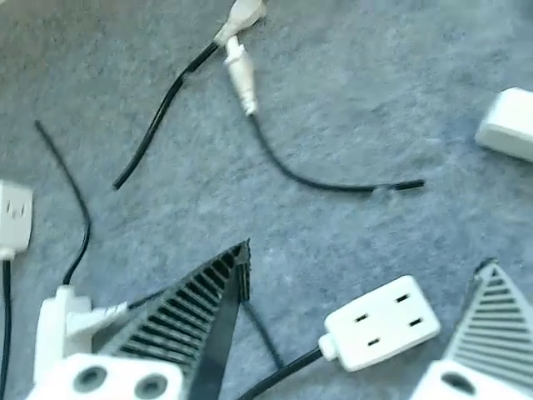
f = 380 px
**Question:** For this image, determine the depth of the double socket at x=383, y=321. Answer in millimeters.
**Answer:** 189 mm

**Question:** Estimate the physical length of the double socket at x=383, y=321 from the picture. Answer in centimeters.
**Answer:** 5.9 cm

